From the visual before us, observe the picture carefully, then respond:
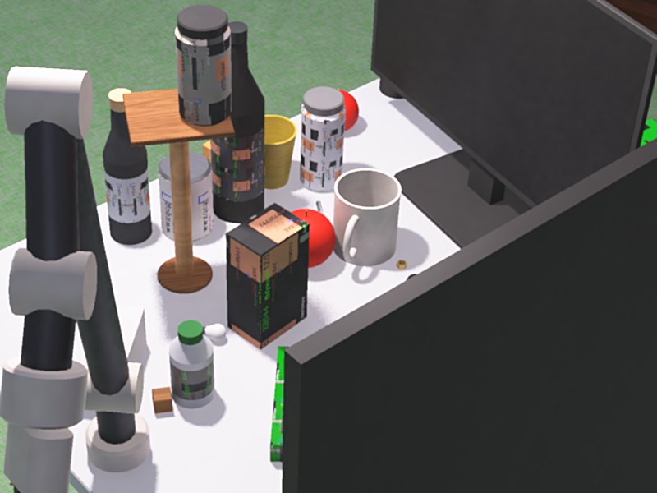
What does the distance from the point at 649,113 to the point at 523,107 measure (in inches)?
71.55

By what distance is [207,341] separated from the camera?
5.259 ft

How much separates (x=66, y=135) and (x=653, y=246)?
58.3cm

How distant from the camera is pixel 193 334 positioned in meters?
1.579

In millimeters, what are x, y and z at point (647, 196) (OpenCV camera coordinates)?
(298, -46, 1247)

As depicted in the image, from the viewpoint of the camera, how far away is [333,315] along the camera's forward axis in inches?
69.88

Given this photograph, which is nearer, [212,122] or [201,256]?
[212,122]

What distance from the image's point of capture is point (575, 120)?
1700 mm

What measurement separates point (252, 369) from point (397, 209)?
31.1 centimetres

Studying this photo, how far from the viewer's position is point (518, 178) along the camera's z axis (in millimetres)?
1851

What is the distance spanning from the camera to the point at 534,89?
1.754m

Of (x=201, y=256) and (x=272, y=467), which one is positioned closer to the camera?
(x=272, y=467)

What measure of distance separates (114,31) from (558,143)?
2227mm

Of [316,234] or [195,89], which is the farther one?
[316,234]

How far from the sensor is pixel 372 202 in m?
1.892

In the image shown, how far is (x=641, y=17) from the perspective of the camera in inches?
152.63

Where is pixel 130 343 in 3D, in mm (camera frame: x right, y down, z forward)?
(-241, 119, 1630)

